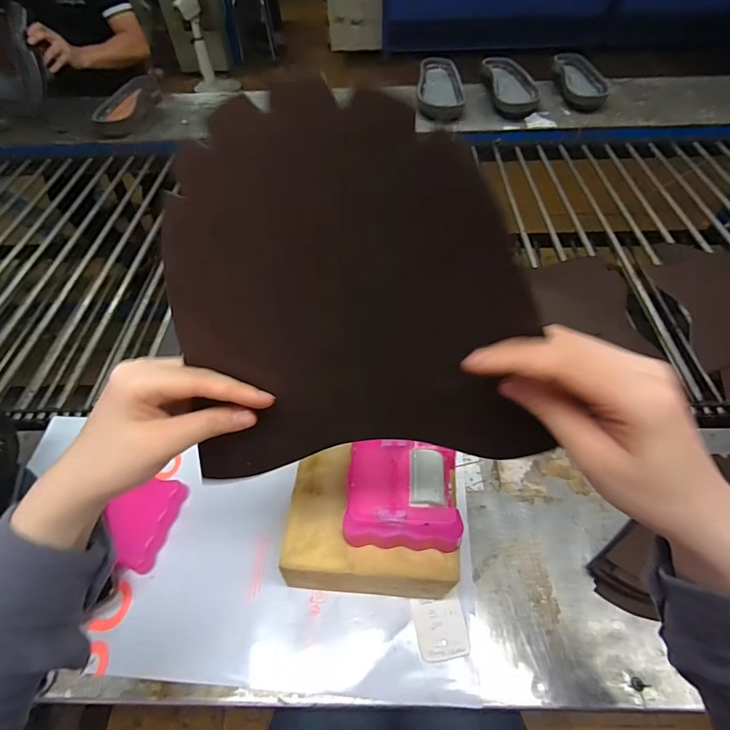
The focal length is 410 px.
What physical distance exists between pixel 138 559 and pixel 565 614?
470 millimetres

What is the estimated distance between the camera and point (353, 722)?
50.3 centimetres

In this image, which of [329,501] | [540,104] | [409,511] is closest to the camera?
[409,511]

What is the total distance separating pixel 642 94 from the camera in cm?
110.8

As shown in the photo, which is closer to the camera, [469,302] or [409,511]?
[469,302]

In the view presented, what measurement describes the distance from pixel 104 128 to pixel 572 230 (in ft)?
4.626

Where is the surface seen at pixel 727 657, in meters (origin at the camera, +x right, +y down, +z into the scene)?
(0.203, 0.164, 0.232)

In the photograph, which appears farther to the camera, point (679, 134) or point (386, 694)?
point (679, 134)

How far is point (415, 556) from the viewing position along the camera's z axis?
14.99 inches

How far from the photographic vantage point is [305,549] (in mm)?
394

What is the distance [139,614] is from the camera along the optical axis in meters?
0.454

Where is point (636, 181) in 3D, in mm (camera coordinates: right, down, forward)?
(614, -414, 935)

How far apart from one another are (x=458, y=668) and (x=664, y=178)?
1087 millimetres

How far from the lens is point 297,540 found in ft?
1.309

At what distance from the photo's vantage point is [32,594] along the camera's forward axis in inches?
9.70

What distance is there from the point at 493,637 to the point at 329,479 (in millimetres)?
235

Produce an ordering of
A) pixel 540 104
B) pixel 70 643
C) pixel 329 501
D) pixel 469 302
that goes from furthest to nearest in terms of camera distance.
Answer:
pixel 540 104, pixel 329 501, pixel 70 643, pixel 469 302

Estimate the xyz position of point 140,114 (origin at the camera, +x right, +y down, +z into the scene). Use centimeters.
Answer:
(-73.8, -82.4, 136.0)

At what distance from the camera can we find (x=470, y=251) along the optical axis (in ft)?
0.554

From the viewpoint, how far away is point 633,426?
0.180 meters

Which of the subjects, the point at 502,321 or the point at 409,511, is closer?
the point at 502,321

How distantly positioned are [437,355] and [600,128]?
48.07 inches

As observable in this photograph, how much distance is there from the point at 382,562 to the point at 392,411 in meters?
0.210
